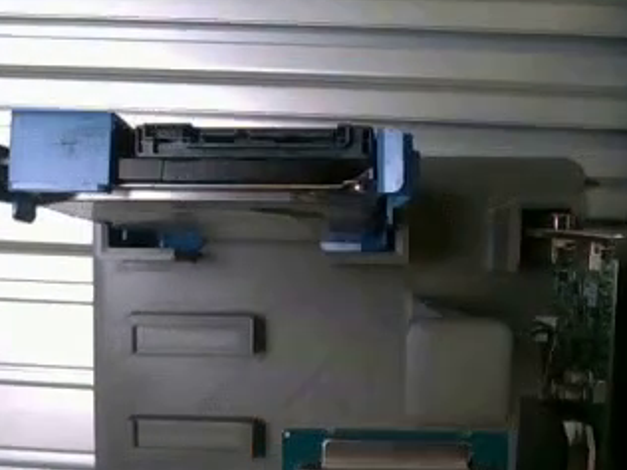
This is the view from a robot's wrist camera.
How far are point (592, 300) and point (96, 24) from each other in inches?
about 9.7 inches
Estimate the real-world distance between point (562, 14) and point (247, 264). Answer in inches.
about 6.9 inches
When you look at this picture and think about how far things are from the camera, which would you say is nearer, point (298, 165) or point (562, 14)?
point (298, 165)
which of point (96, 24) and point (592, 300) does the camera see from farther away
point (96, 24)
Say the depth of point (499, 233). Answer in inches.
about 13.0 inches
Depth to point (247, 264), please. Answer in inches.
about 13.8 inches
